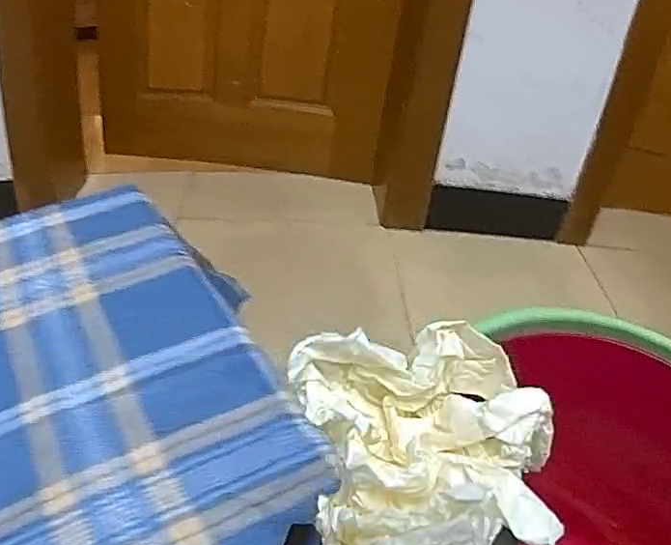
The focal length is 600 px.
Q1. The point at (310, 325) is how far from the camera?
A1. I'd say 1.13 meters.

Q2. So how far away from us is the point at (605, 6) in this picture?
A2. It's 1.10 meters away.

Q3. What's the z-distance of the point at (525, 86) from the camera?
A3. Maybe 1.22 meters.

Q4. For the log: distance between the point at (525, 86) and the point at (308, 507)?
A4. Roughly 1.21 meters.

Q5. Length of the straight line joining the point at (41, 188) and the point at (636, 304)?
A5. Best guess: 1.45 meters.

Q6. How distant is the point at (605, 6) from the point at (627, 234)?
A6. Around 0.72 meters.

